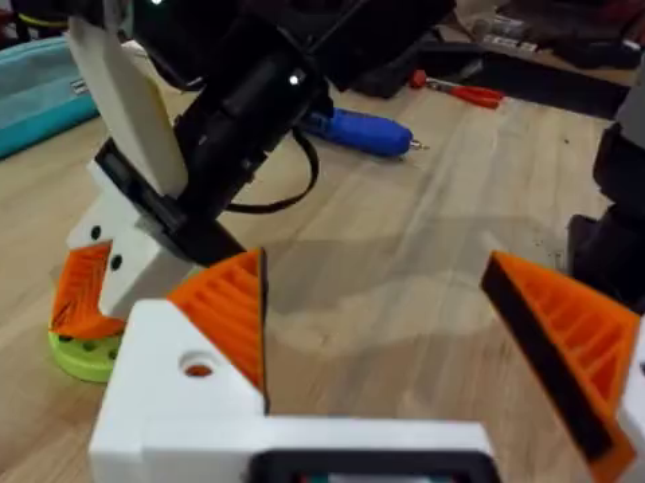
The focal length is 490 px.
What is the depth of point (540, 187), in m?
0.613
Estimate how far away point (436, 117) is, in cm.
76.7
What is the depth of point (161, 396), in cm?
10.7
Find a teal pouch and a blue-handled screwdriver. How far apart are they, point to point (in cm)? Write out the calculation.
Teal pouch: pixel (11, 98), depth ≈ 56.1 cm
Blue-handled screwdriver: pixel (360, 132), depth ≈ 62.4 cm
Offset across the image ≈ 41.5 cm
Depth offset = 62.4 − 56.1 = 6.3 cm
Straight-line distance = √(offset across the image² + depth offset²) = √(41.5² + 6.3²) = 42.0 cm
